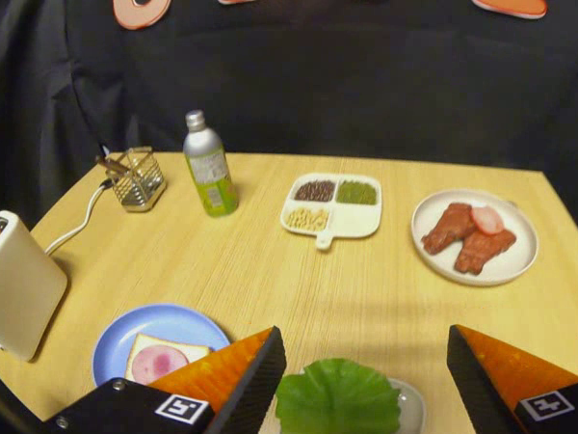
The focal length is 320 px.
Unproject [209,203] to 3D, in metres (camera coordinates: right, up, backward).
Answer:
(-0.141, 0.027, -0.544)

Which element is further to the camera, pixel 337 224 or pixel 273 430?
pixel 337 224

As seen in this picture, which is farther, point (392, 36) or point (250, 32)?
point (250, 32)

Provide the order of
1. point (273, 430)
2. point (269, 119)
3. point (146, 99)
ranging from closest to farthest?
point (273, 430)
point (269, 119)
point (146, 99)

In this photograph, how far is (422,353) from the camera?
0.30 m

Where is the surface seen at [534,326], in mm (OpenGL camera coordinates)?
(292, -166, -284)

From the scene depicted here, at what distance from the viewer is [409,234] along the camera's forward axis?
0.46 metres

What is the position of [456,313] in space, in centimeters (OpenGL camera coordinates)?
(19.8, -14.1, -33.2)

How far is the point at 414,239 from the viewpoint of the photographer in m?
0.42

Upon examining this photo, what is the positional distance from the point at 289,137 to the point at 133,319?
1.853 ft

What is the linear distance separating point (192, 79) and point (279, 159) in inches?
13.33

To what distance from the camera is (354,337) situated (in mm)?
341

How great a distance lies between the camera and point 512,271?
35.0 centimetres

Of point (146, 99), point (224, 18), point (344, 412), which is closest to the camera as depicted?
point (344, 412)

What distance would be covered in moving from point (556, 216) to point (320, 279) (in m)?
0.44

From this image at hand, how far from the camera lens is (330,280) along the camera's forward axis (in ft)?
1.37

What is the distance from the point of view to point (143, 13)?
60.8 cm

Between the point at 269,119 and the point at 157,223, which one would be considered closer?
the point at 157,223

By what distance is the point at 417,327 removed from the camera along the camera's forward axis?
33.2 centimetres

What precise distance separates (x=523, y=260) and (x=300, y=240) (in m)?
0.34

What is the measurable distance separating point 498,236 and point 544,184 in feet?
0.84

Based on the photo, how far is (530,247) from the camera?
1.221 feet

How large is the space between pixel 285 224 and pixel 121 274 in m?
0.30
